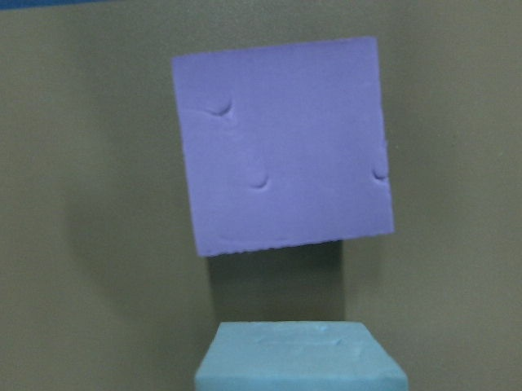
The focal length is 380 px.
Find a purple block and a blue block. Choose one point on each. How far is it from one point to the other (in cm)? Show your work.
Purple block: at (281, 121), depth ~ 11.2 cm
Blue block: at (253, 356), depth ~ 12.2 cm
Difference in the image plane ~ 7.5 cm
Depth difference = 12.2 - 11.2 = 1.0 cm
Straight-line distance = sqrt(difference in the image plane**2 + depth difference**2) = sqrt(7.5**2 + 1.0**2) = 7.6 cm
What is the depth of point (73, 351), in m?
0.178
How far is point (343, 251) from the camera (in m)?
0.179
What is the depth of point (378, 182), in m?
0.115
